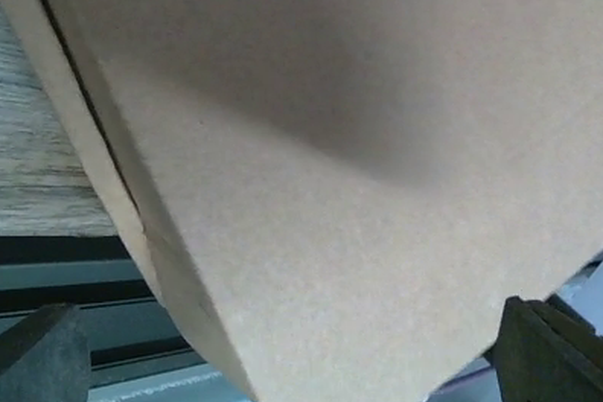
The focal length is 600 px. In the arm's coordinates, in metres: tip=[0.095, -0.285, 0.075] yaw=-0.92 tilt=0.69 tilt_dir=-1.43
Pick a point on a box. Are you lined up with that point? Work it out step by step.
Box: pixel (405, 23)
Where the gripper would land if lowered vertically: (245, 274)
Offset right in the picture ≈ 0.041 m
Offset up in the picture ≈ 0.031 m
Picture right, in the arm's axes = (cos(yaw), sin(yaw)) = (cos(-0.92), sin(-0.92)) = (0.606, -0.796)
Picture up, in the arm's axes = (-sin(yaw), cos(yaw)) = (0.796, 0.606)
Move = offset right × picture right + offset up × picture up = 0.041 × (0.606, -0.796) + 0.031 × (0.796, 0.606) = (0.050, -0.014) m
Goal = tip + move = (0.095, -0.285) + (0.050, -0.014) = (0.145, -0.299) m
Distance to move = √(0.050² + (-0.014)²) = 0.052 m
Lined up (within 0.02 m)? 0.052 ≥ 0.02, so no
